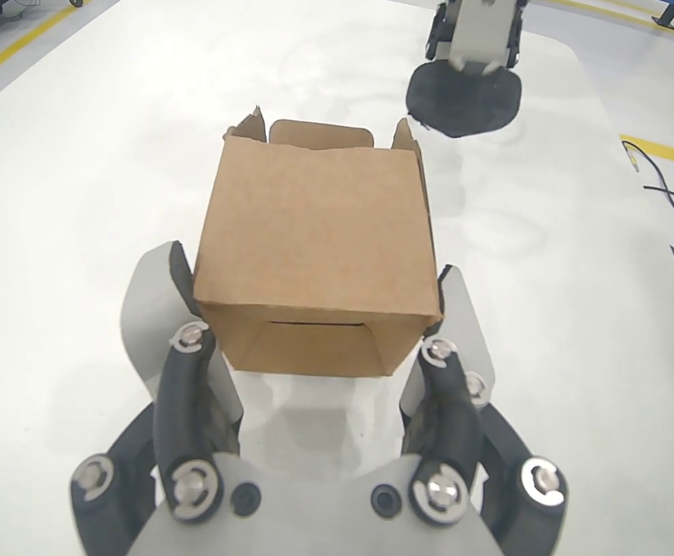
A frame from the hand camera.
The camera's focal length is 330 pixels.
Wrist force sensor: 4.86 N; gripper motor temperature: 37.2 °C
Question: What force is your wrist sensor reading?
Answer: 4.86 N

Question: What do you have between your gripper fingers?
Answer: A brown cardboard box

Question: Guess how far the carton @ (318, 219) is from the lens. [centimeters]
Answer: about 11.3cm

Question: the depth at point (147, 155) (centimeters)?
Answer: about 23.8cm

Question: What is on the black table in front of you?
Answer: The table is actually white, and there's a cardboard box over it.

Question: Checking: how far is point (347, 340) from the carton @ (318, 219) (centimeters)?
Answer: about 4.3cm

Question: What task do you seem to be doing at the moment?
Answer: Handling or assembling a box

